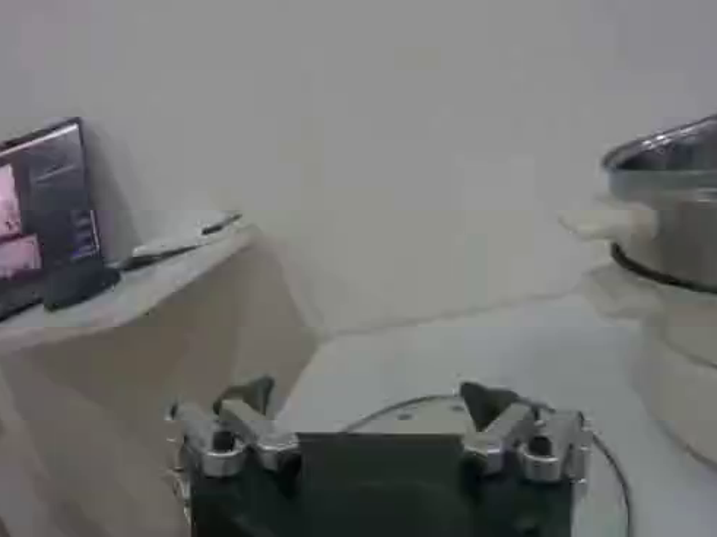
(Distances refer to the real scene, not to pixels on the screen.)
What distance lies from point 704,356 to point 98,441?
3.317 ft

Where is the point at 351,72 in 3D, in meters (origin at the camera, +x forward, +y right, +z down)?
(0.676, -0.011, -0.276)

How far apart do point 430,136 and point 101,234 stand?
56.1cm

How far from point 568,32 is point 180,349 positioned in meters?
0.788

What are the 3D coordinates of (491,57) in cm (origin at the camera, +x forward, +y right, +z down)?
(63.2, 17.3, -27.5)

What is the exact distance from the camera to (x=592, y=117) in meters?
0.628

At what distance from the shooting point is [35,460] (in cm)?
91.6

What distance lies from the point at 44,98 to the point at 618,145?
892 mm

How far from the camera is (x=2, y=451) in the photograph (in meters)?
0.887

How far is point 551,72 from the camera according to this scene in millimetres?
621

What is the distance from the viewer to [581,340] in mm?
577

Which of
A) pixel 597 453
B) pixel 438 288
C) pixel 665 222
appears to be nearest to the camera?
pixel 665 222

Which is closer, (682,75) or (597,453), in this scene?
(597,453)

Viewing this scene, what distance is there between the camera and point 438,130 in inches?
26.59

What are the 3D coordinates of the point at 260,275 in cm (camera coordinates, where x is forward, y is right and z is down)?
(81.0, -16.6, 1.1)

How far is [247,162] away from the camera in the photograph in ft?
2.469

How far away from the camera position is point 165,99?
29.52 inches

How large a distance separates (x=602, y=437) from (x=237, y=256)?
58.9cm

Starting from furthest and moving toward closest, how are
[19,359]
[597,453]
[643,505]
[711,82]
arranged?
[19,359], [711,82], [597,453], [643,505]

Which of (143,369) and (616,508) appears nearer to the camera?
(616,508)

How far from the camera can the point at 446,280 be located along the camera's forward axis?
74.3 centimetres

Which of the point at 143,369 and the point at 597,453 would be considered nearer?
the point at 597,453

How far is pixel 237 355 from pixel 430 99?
54.2cm
